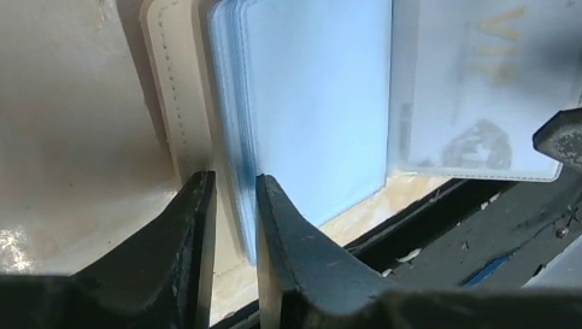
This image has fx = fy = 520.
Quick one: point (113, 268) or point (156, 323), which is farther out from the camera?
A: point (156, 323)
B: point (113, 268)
B
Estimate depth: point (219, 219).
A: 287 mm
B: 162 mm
B
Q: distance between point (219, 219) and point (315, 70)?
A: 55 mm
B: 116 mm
A
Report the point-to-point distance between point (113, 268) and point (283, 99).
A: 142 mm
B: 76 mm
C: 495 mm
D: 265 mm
B
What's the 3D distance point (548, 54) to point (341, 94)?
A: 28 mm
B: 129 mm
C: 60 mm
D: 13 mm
C
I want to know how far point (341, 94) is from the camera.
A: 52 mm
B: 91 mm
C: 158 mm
C
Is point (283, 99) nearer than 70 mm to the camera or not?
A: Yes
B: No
B
